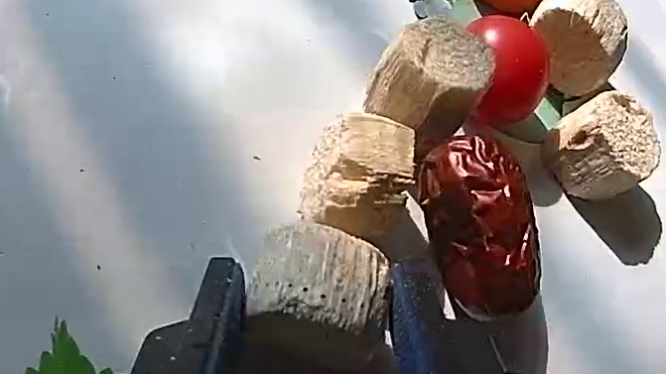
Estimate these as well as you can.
With the gripper opened to 1 cm, will the large red date located at (476, 205) fit between the fingers? Yes or no?
no
I'm trying to tell which is farther from the camera, the beige sugarcane chunk located at (581, 22) or the large red date located at (476, 205).
the beige sugarcane chunk
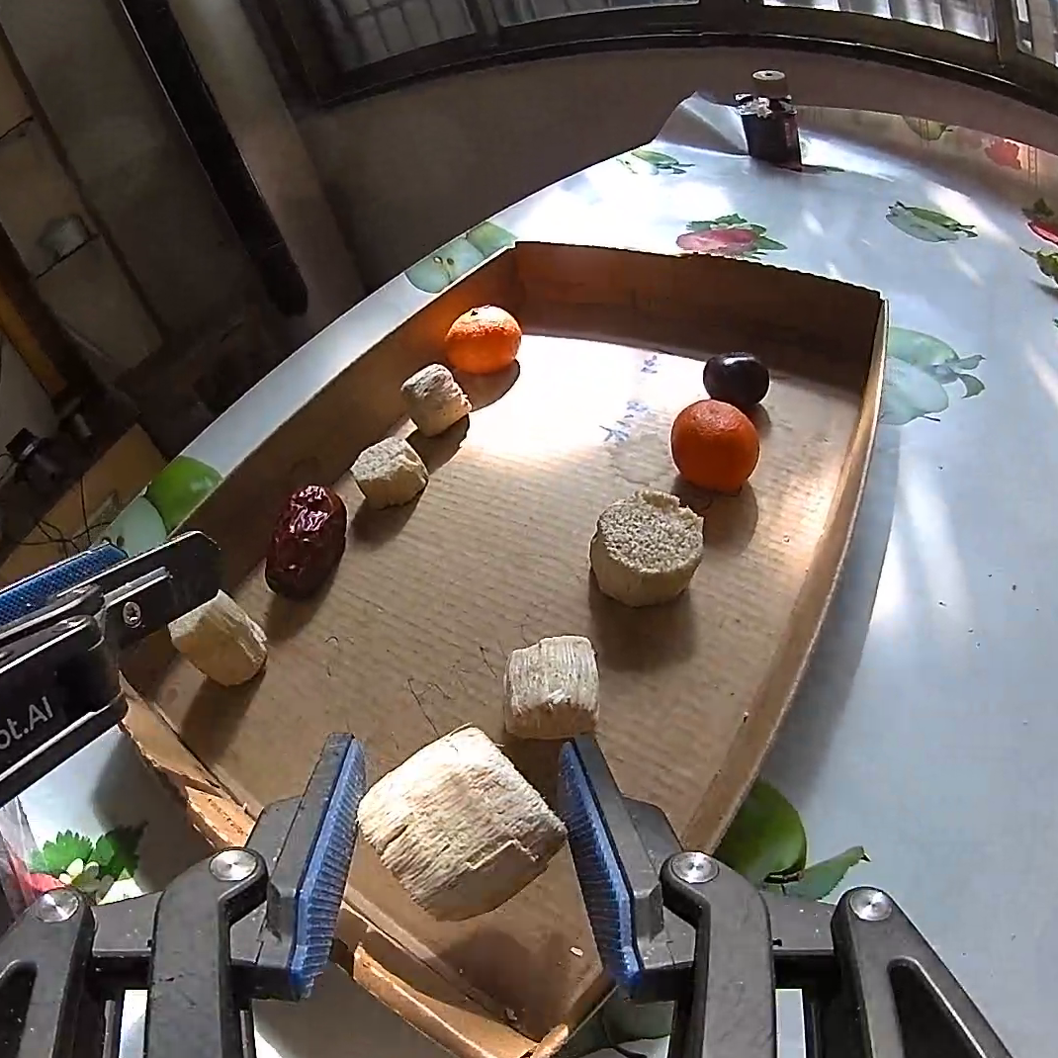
With the gripper opened to 6 cm, will the red date located at (308, 536) fit between the fingers? Yes or no?
yes
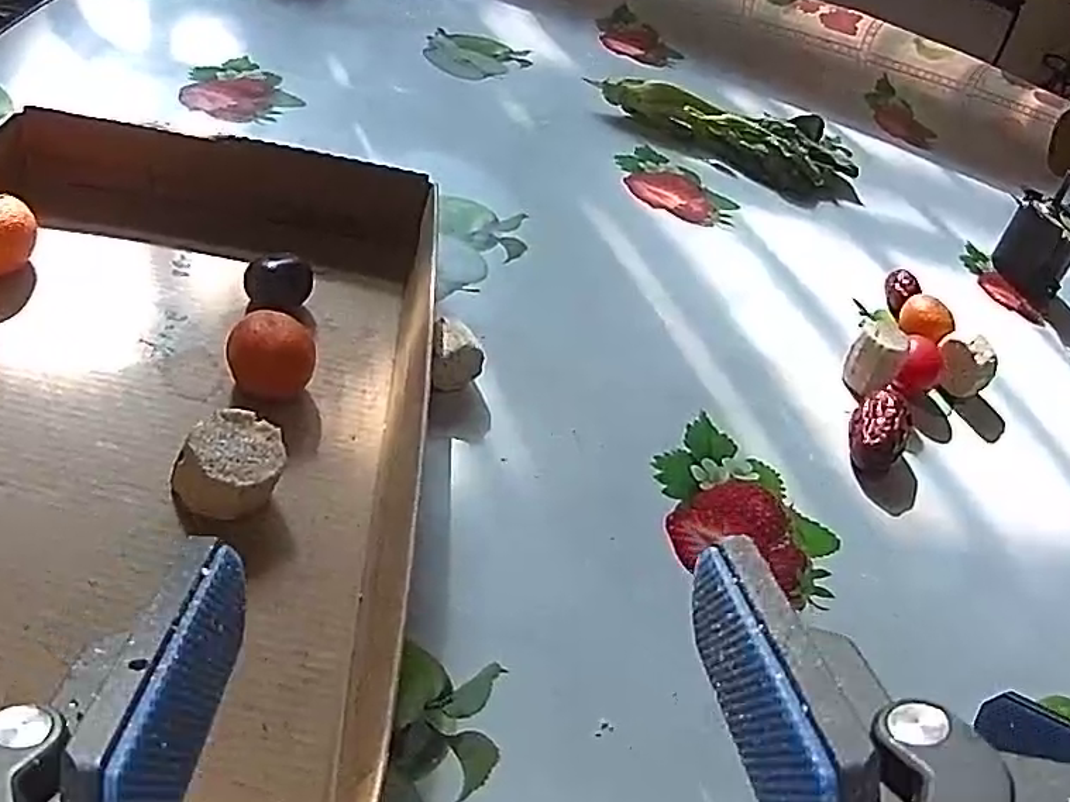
With the gripper opened to 7.1 cm, will the rough beige fruit chunk located at (234, 457) fit between the fingers? Yes or no?
yes
